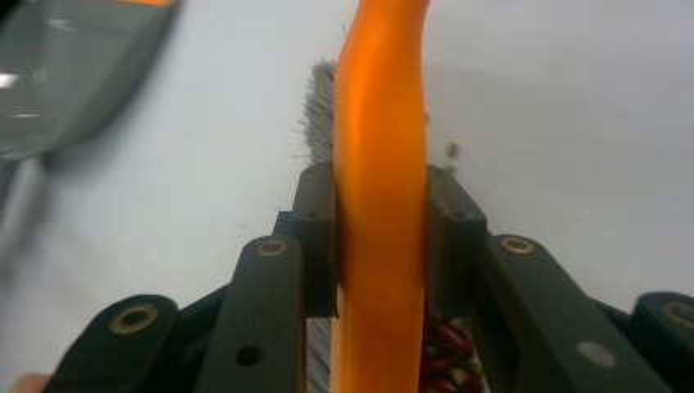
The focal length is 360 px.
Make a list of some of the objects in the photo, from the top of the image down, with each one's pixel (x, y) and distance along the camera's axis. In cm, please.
- small brown crumb: [452, 149], 14.4 cm
- red bean: [450, 334], 13.1 cm
- red bean: [439, 364], 13.1 cm

